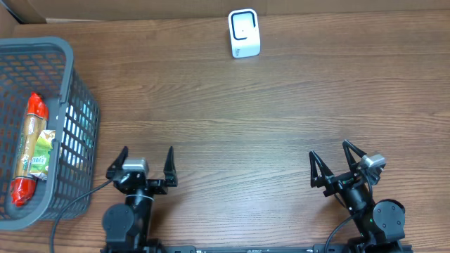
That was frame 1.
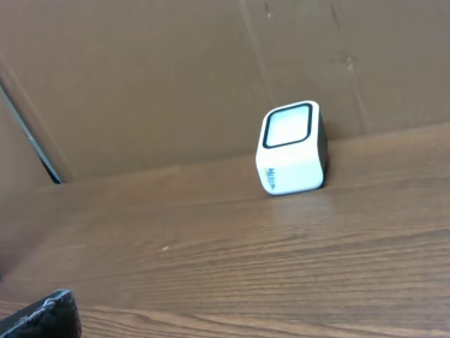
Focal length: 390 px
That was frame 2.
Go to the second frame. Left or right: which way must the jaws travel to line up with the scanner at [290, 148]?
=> right
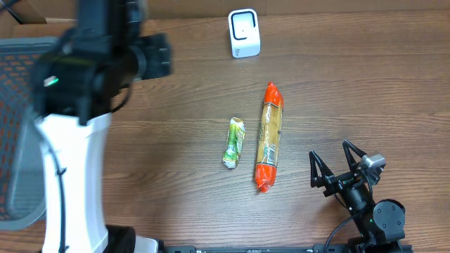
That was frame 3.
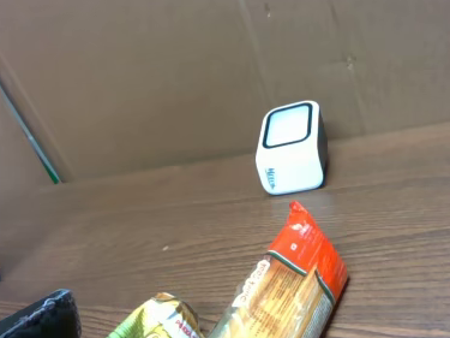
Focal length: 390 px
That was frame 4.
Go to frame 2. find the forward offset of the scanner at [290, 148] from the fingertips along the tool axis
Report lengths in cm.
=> about 41.8 cm
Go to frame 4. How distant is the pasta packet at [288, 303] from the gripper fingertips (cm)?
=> about 21.7 cm
